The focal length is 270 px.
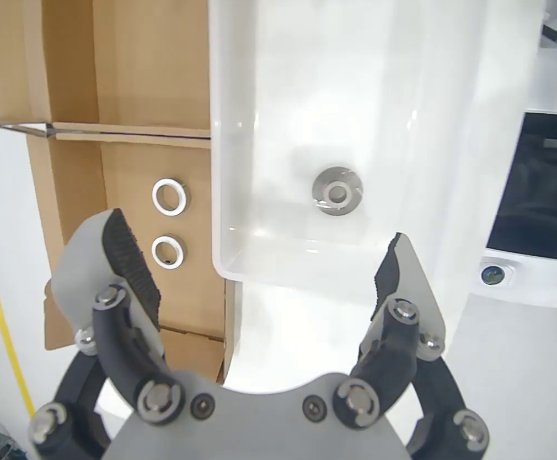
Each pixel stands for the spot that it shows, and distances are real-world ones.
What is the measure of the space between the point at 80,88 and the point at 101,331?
1.198ft

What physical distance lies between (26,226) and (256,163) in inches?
64.26

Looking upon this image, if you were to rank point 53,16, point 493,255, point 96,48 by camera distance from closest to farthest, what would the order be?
point 53,16
point 96,48
point 493,255

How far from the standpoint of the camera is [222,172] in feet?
0.781

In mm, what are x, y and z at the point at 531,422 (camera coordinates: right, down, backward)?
(1180, 893, -1182)

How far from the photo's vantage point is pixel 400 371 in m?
0.073

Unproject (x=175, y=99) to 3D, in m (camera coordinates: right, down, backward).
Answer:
(-0.126, -0.160, -0.306)

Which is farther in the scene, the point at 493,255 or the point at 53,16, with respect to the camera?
the point at 493,255

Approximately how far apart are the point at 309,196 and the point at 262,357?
0.257m

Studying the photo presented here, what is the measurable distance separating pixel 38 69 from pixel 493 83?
489mm

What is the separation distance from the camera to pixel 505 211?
621mm

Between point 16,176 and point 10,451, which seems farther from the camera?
point 10,451

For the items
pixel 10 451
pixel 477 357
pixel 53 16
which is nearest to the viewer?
pixel 53 16

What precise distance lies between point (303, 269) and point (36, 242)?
166.2cm

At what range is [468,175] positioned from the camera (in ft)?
0.929

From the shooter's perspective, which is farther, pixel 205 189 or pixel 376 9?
pixel 205 189

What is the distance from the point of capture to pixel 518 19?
9.21 inches

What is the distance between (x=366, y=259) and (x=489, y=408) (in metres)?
1.430

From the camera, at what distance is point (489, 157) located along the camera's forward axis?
27.4 cm

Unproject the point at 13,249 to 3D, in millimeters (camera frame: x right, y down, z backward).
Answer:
(-1505, 113, -1327)

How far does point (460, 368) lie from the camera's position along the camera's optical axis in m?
1.139

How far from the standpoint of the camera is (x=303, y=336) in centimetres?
38.1

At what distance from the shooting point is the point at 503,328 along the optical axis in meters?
1.053
